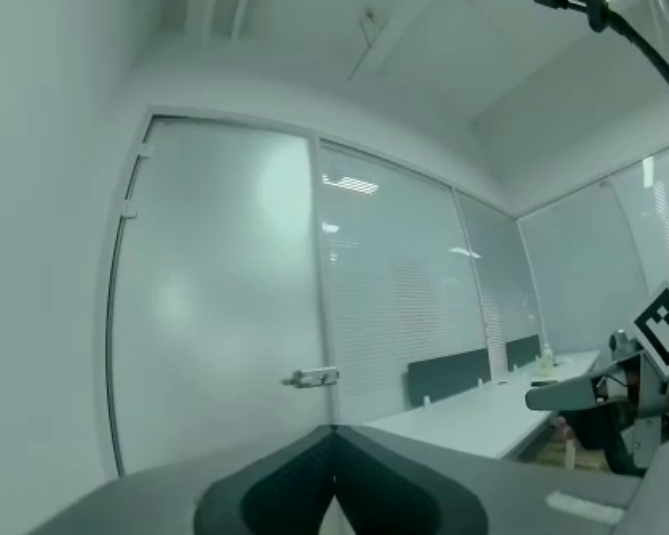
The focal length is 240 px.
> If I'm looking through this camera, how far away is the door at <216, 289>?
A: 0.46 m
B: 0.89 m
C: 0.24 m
B
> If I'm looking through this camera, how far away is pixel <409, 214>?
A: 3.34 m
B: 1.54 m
B
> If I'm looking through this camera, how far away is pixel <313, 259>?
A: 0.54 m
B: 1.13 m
B
